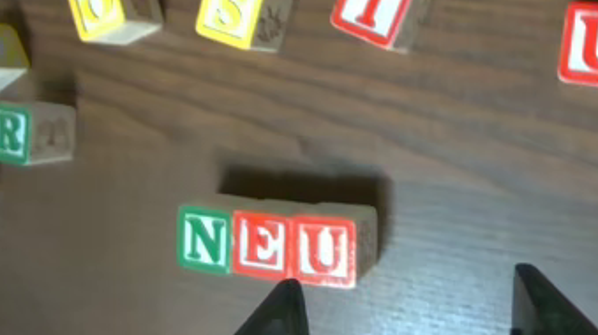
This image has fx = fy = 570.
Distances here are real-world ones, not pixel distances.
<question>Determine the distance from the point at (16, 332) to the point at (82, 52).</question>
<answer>about 17.9 centimeters</answer>
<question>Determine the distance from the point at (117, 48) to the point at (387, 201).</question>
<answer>about 17.5 centimeters</answer>
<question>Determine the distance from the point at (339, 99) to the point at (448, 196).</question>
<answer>about 7.0 centimeters</answer>
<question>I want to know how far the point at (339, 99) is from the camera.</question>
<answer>about 27.6 centimeters</answer>
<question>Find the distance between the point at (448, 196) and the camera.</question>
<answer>about 25.8 centimeters</answer>
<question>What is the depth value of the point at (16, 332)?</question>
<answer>about 39.1 centimeters</answer>
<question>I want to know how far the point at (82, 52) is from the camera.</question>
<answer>about 34.3 centimeters</answer>
